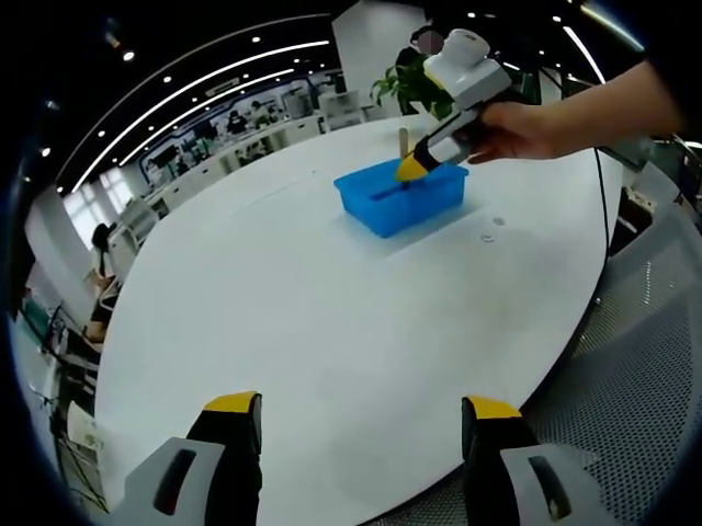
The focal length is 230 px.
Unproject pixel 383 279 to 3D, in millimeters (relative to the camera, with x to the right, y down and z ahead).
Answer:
(20, -4, 240)

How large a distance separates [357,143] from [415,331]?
2.302ft

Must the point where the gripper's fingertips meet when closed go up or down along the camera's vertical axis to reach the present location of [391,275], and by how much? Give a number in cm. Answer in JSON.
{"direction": "up", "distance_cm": 6.7}

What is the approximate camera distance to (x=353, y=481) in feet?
0.388

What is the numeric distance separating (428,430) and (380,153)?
23.62 inches

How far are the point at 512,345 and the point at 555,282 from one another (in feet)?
0.347

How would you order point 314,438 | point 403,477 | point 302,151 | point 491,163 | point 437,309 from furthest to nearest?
point 302,151, point 491,163, point 437,309, point 314,438, point 403,477

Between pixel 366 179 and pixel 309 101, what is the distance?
317.3 cm

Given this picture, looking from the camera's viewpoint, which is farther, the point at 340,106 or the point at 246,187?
the point at 340,106

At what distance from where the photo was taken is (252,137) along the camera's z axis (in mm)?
2120

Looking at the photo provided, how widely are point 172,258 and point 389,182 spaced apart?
502 millimetres

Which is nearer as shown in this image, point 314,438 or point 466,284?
point 314,438

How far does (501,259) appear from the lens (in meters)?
0.230

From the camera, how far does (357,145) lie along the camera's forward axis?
649mm

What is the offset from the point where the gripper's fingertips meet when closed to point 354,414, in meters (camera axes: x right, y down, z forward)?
(-0.011, 0.040, 0.039)

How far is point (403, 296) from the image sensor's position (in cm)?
22.1

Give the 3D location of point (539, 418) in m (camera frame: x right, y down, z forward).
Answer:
(0.134, 0.103, 0.117)

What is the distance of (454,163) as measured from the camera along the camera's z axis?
0.212 meters

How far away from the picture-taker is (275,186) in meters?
0.509

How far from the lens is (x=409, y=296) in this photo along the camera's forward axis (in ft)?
0.722

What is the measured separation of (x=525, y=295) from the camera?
193 mm

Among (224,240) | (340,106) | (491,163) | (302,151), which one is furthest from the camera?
(340,106)

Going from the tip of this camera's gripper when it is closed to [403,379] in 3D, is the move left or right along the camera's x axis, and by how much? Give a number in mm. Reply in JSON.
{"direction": "right", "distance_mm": 27}

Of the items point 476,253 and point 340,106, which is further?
point 340,106

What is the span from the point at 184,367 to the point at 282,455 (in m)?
0.168

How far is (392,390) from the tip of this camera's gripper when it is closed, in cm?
5.6

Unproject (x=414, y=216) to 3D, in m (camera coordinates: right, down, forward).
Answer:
(0.064, -0.086, 0.284)
